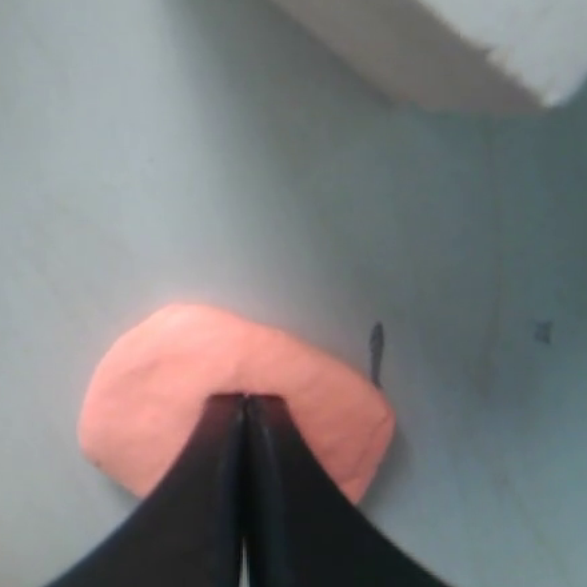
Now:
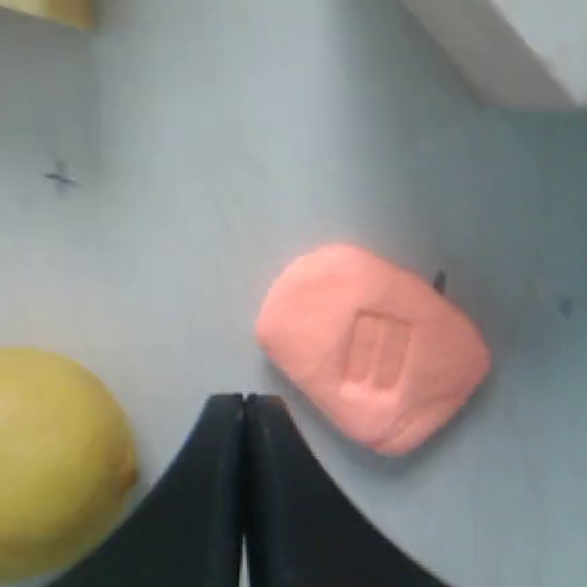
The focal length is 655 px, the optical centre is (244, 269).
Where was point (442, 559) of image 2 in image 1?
out of view
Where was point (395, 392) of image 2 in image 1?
hidden
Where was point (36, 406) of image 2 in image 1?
out of view
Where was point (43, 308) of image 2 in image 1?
out of view
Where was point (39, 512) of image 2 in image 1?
out of view
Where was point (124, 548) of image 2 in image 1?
on the gripper
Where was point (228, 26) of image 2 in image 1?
out of view
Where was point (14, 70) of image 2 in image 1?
out of view
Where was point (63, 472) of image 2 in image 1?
out of view
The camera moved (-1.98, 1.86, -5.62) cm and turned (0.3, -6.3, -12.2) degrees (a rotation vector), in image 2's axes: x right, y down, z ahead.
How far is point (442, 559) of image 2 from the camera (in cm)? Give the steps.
In image 1: out of view, so can't triangulate
Depth by eye ≈ 19.1 cm
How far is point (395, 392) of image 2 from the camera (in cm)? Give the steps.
In image 1: hidden, so can't triangulate
Depth by eye ≈ 16.9 cm
